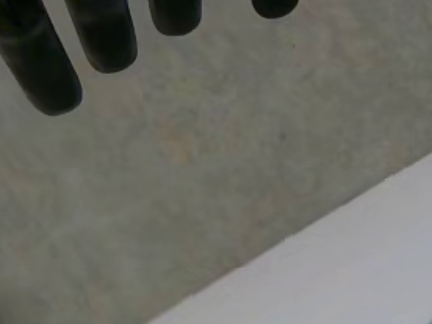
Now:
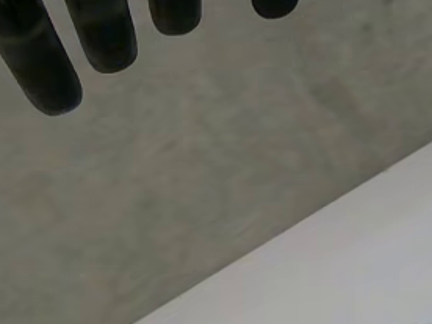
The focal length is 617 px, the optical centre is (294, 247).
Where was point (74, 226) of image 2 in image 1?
[217, 153]
